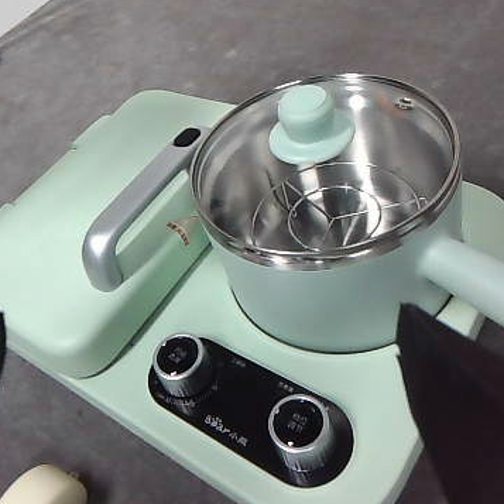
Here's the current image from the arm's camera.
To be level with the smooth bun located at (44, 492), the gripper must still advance 19 cm.
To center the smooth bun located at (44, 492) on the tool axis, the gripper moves 9 cm left and 24 cm down.
